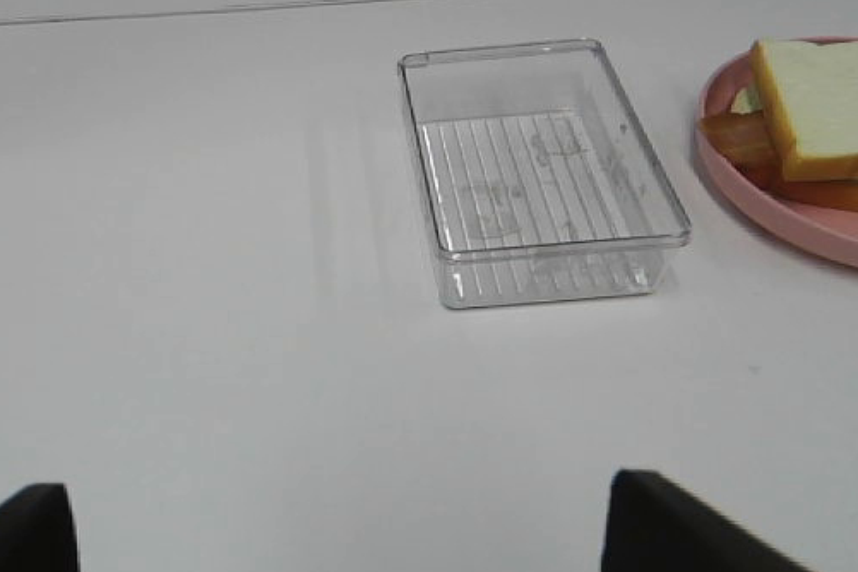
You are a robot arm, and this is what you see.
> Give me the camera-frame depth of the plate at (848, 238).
46.2 centimetres.
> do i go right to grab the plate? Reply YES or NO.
YES.
